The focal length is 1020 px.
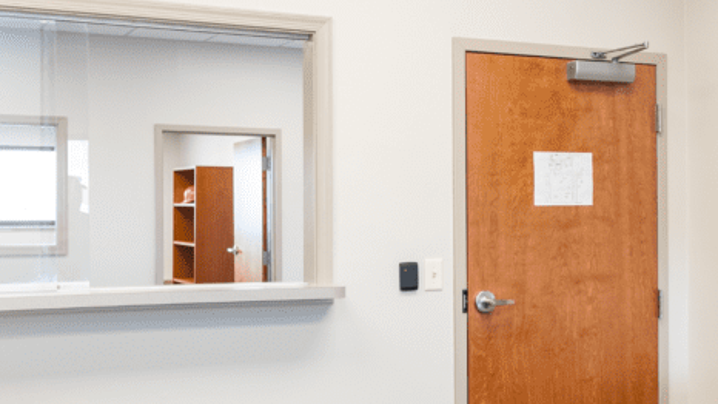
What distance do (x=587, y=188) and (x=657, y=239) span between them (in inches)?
15.9

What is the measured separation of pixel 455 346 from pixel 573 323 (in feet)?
1.70

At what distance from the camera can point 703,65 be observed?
4.07m

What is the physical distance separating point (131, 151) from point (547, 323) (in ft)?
9.80

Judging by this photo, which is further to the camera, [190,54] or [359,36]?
[190,54]

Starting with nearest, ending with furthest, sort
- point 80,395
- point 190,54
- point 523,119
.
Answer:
point 80,395 → point 523,119 → point 190,54

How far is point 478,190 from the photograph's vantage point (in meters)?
3.81

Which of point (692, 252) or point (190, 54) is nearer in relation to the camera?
point (692, 252)

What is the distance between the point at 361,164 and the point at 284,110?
2.81m

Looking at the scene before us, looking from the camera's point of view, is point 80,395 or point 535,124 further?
point 535,124

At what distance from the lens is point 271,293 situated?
3.45 meters

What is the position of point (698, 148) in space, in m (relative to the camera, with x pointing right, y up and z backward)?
(1.40, 0.22, -4.10)

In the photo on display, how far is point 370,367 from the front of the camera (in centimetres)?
365

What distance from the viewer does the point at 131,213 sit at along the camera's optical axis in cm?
595

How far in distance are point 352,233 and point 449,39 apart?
0.82m

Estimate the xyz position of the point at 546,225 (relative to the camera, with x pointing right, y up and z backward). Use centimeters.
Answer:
(73, -9, -391)

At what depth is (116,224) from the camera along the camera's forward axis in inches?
234

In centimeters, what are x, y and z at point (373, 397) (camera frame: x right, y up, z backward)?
(5, -70, -365)

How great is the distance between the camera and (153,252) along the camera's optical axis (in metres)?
5.93

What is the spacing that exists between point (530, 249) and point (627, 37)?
3.18ft

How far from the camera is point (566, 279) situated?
12.9 feet

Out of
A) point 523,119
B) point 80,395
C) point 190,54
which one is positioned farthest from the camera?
point 190,54

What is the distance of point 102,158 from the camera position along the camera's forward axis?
5.96 metres
